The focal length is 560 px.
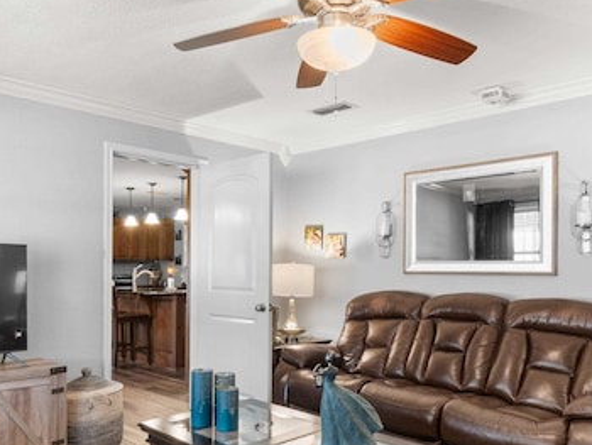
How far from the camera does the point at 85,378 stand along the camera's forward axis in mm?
3804

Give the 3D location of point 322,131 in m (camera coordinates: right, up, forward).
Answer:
(0.23, 0.83, 5.24)

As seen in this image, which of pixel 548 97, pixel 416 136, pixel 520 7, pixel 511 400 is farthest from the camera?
pixel 416 136

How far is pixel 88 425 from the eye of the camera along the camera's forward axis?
3.48 meters

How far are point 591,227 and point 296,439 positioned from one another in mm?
2497

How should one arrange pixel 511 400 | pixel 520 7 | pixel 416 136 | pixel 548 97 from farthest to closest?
pixel 416 136 > pixel 548 97 > pixel 511 400 > pixel 520 7

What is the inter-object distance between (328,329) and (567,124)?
2.61 metres

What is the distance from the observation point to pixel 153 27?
2995 millimetres

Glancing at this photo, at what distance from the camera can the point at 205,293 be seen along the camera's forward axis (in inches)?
188

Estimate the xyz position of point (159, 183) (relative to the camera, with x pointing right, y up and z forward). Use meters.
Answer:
(-1.82, 0.51, 7.46)

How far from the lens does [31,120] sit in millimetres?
3899

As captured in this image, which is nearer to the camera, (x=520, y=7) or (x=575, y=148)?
(x=520, y=7)

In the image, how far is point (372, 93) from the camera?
4.14 m

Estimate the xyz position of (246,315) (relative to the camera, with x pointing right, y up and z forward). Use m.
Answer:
(-0.40, -0.74, 4.40)

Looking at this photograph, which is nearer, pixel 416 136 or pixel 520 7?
pixel 520 7

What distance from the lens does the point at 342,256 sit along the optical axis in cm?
521

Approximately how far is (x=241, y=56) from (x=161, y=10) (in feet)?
2.25

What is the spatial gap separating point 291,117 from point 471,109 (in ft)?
4.68

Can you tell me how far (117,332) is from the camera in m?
7.46

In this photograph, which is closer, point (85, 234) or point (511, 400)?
point (511, 400)

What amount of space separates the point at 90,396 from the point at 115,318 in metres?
3.84

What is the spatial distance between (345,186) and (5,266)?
301 centimetres

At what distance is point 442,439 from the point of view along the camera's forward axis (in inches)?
124
